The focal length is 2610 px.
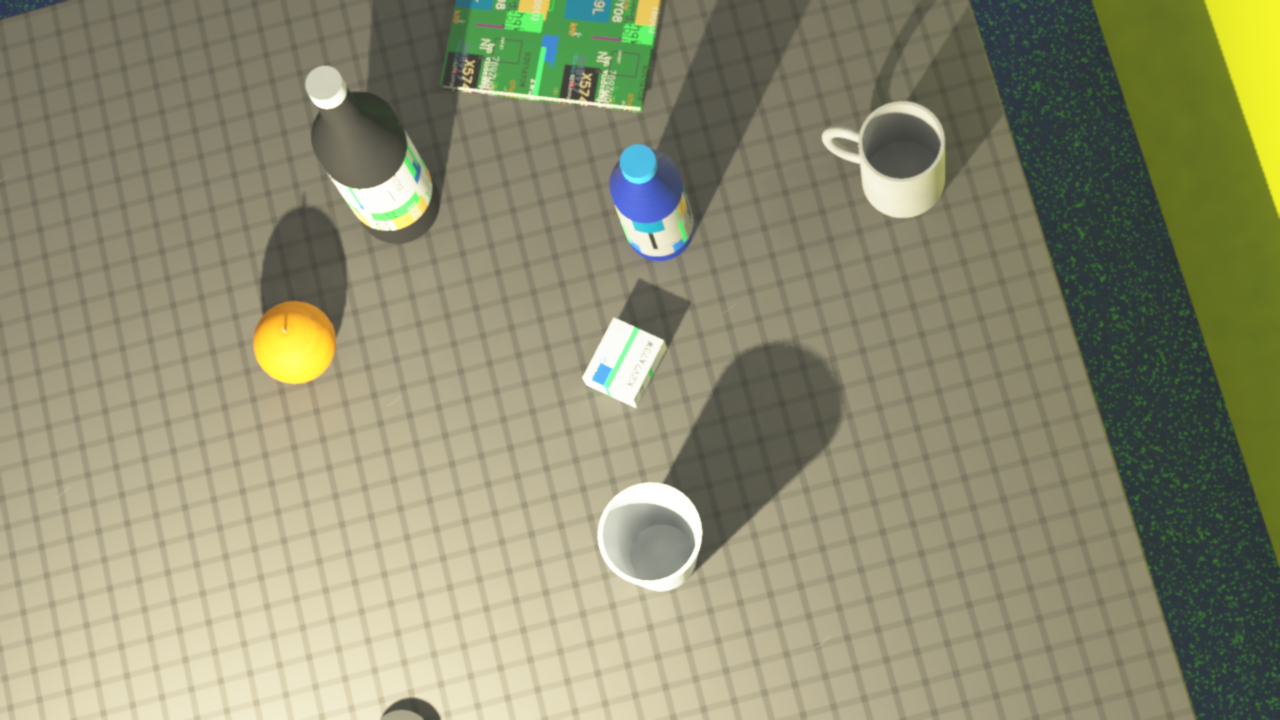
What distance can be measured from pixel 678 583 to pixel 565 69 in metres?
0.494

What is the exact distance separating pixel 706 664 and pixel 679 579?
86 millimetres

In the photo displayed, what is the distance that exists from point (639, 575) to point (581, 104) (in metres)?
0.443

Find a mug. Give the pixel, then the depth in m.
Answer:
(896, 157), 2.341 m

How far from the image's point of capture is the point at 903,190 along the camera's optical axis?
7.409ft

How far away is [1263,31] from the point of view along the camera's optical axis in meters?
2.263

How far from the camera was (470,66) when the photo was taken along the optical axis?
2.405 metres

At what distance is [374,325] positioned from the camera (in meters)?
2.359

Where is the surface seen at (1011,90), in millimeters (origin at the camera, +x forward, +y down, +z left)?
(3080, -318, -438)

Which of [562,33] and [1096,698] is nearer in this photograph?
[1096,698]

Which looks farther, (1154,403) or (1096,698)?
(1154,403)

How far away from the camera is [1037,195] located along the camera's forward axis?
3.041 m

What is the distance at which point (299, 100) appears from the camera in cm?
242.7

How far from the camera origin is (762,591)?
225.4 centimetres

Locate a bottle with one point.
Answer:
(651, 203)

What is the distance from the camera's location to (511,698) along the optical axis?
7.394 ft

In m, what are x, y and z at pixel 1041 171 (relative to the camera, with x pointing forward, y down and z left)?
(3.049, -0.220, -0.469)

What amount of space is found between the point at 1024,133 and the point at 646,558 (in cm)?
101.1

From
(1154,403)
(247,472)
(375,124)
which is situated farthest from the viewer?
(1154,403)
